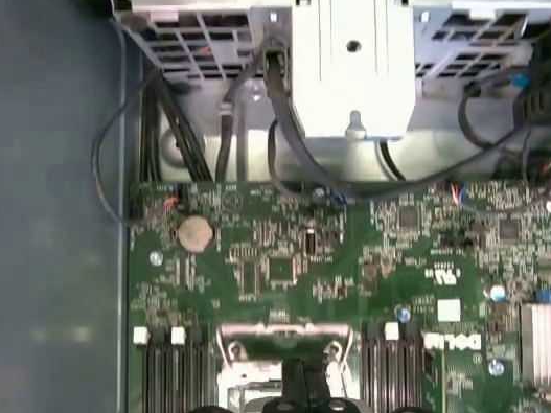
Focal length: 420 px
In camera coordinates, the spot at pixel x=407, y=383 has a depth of 233 mm.
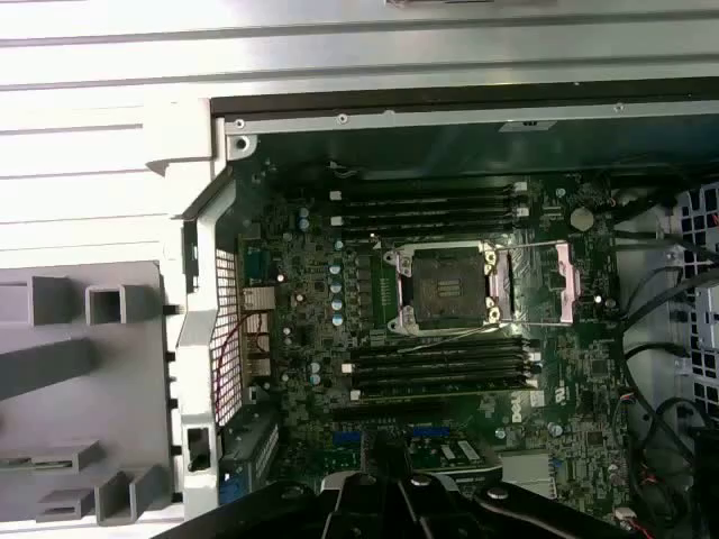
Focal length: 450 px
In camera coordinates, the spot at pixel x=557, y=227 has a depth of 368 mm.
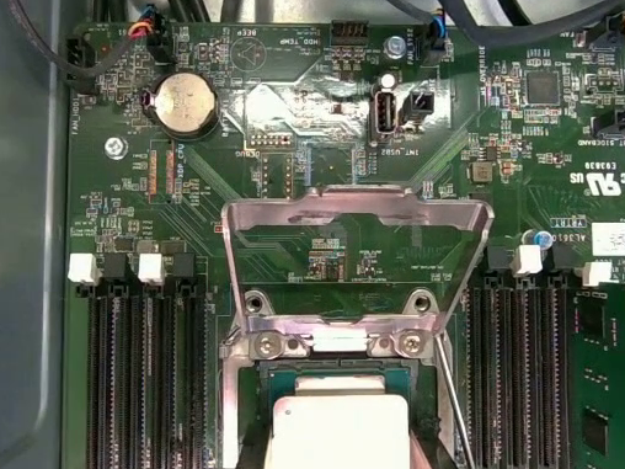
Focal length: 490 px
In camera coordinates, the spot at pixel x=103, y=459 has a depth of 156 mm.
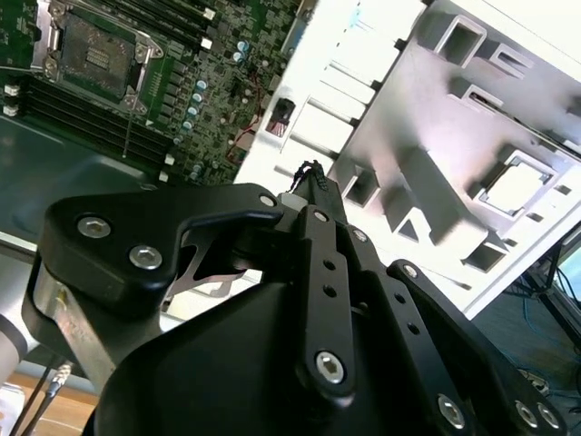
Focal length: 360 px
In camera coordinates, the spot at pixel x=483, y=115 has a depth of 343 mm.
